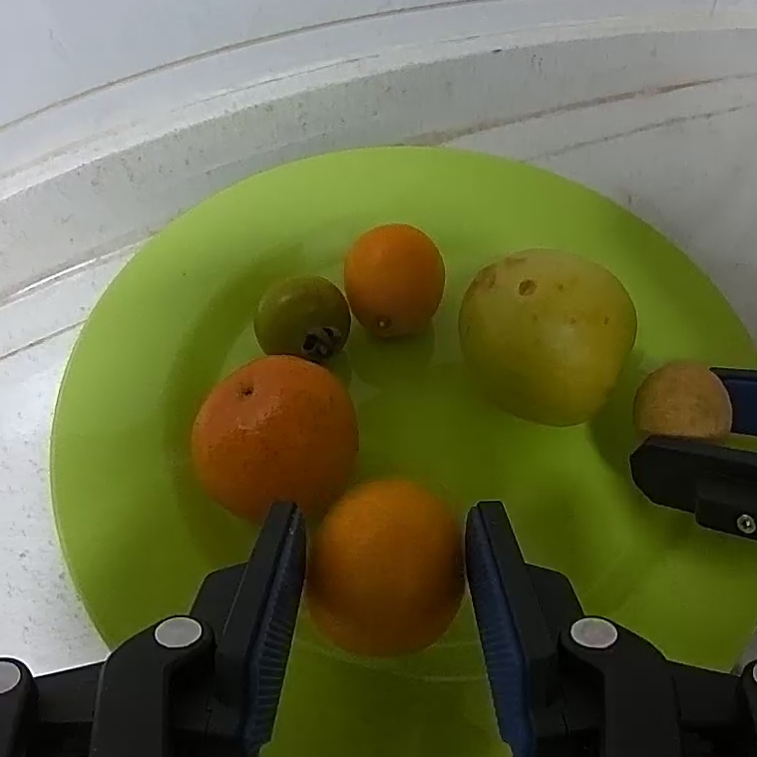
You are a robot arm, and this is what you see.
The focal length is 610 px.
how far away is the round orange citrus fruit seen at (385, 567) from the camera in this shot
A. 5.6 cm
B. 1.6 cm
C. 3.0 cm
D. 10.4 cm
D. 10.4 cm

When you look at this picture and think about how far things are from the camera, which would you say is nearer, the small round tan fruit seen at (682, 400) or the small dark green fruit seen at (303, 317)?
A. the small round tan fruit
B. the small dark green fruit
A. the small round tan fruit

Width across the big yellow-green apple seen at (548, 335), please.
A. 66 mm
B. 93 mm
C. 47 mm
C. 47 mm

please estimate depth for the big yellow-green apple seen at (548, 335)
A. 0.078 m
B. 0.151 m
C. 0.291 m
B. 0.151 m

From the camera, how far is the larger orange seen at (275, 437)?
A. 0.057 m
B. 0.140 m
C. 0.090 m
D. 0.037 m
B. 0.140 m

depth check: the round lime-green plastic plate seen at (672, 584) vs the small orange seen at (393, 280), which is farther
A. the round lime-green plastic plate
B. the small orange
B. the small orange

